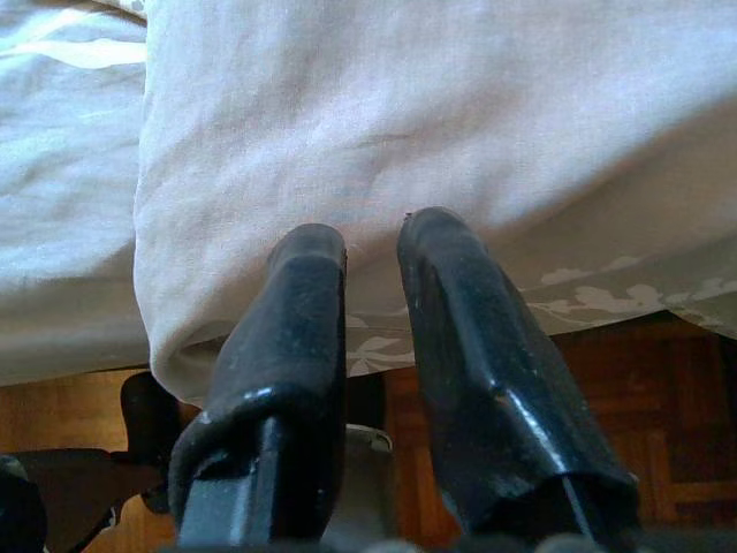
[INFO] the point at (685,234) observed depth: 136 millimetres
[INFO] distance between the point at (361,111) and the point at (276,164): 27 millimetres
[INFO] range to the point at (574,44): 118 millimetres
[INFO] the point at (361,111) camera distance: 122 millimetres
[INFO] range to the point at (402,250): 110 millimetres
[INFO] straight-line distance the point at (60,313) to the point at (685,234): 308 millimetres
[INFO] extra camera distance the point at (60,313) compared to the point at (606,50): 152 millimetres
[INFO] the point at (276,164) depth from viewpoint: 126 millimetres
